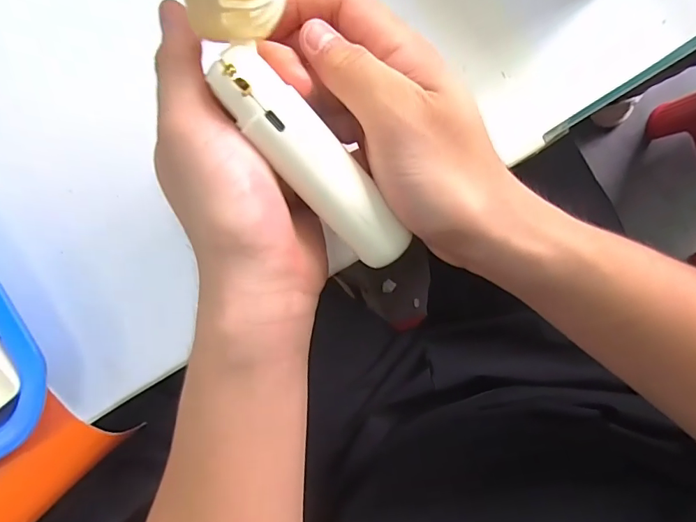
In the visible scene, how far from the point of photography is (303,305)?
0.211m

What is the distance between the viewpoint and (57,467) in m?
0.313

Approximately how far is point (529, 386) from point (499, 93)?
0.715 feet

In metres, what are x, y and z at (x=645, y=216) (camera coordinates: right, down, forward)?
(0.646, -0.097, 1.015)

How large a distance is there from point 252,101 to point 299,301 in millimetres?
86

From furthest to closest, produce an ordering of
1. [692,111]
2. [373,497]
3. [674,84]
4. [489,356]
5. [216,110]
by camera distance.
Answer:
1. [674,84]
2. [692,111]
3. [489,356]
4. [373,497]
5. [216,110]

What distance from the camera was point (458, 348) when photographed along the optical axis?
417 mm

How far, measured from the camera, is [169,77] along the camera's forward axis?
0.184m

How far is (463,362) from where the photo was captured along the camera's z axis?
0.393 m

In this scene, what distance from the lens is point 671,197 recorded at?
3.113 ft

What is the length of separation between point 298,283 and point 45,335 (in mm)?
203

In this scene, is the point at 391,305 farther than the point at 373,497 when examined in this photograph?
Yes

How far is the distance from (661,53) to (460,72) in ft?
0.365

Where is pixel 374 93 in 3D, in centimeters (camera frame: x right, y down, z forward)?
(1.0, -6.4, 17.9)

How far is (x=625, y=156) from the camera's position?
979 millimetres

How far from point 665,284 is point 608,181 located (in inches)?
36.03

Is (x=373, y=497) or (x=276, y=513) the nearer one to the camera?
(x=276, y=513)

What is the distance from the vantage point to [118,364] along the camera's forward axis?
303 mm

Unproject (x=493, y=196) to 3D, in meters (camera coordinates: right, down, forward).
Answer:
(0.059, -0.026, 0.188)

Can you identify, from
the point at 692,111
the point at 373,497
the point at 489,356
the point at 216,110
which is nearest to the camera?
the point at 216,110

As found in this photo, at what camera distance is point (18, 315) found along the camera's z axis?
0.296m

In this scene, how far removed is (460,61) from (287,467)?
0.806 ft

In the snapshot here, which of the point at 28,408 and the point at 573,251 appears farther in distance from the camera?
the point at 28,408
